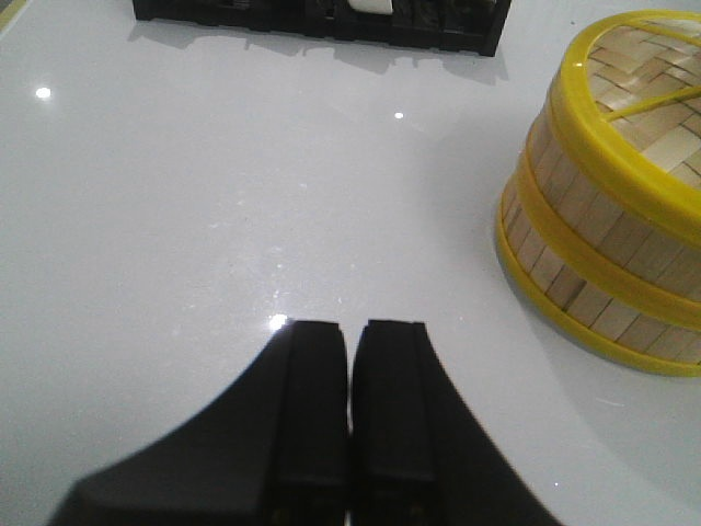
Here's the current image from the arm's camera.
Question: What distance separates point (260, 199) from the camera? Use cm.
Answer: 43.7 cm

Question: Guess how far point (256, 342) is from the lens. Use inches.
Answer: 13.9 in

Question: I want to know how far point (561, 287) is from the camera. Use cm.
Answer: 36.7 cm

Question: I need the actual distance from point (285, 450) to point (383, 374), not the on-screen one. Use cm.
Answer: 2.4 cm

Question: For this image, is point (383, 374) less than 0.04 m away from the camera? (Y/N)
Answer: N

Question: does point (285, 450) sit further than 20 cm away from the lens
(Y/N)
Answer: N

